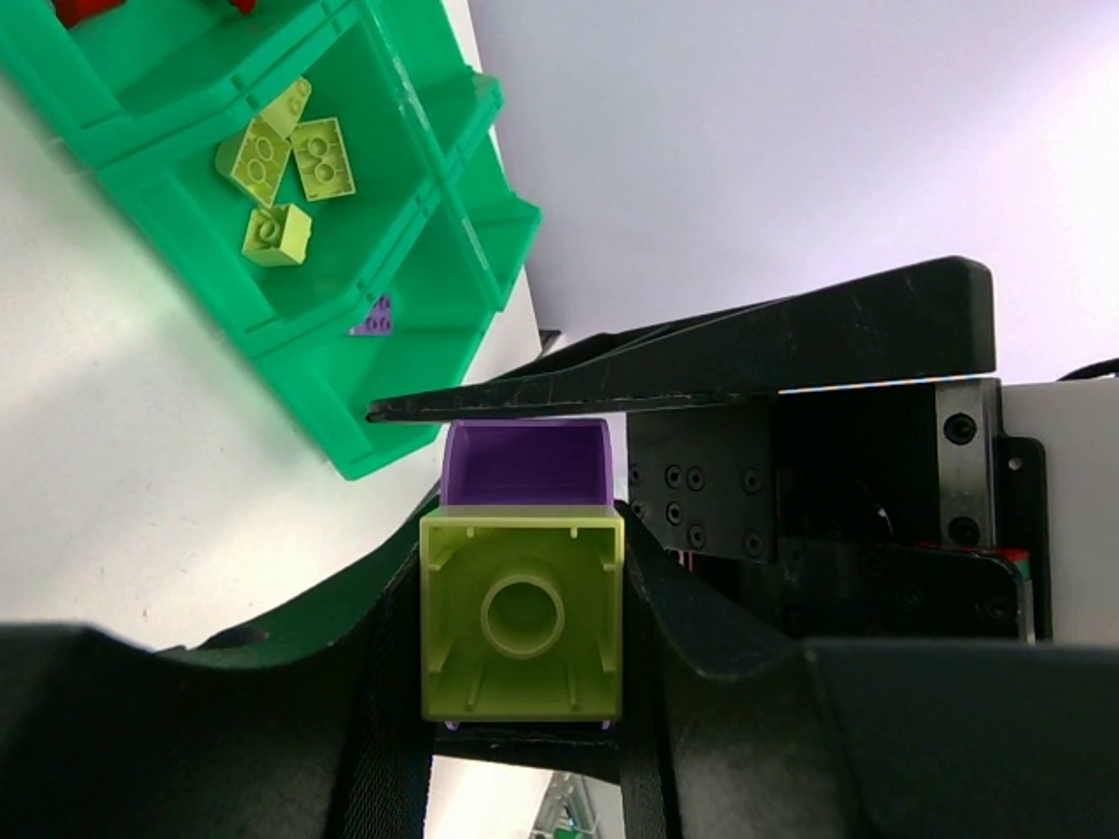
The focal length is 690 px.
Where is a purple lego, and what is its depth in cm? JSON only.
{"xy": [518, 462], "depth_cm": 12.8}
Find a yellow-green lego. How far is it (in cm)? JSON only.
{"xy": [317, 140], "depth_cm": 44.2}
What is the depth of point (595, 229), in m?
0.782
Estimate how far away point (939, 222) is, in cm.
66.7
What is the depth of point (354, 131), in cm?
45.4
